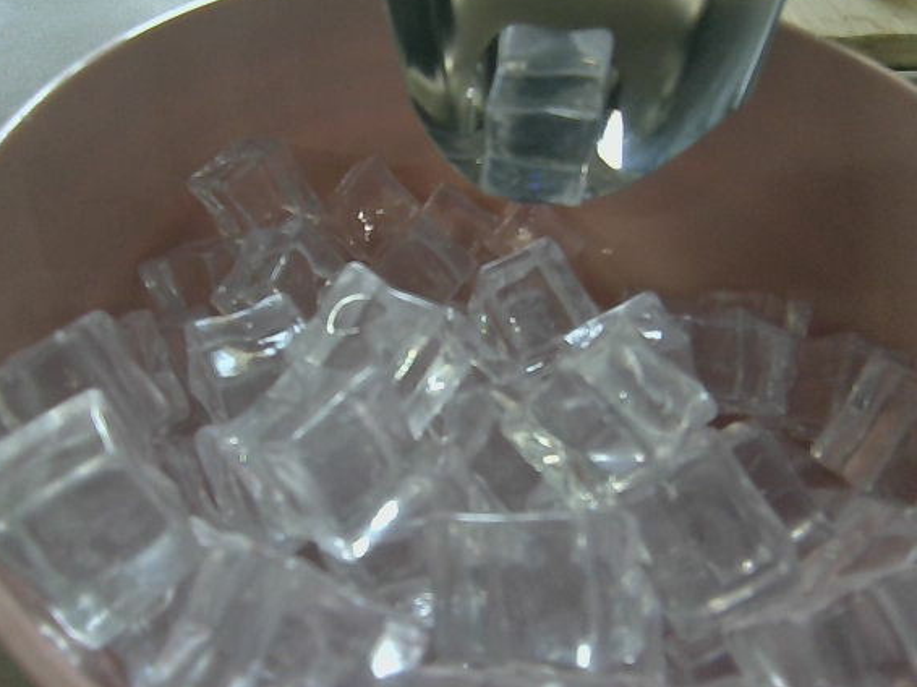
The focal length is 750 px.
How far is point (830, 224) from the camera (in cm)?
18.9
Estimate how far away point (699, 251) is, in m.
0.214
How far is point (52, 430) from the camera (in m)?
0.118
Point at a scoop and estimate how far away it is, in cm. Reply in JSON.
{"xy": [687, 36], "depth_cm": 14.5}
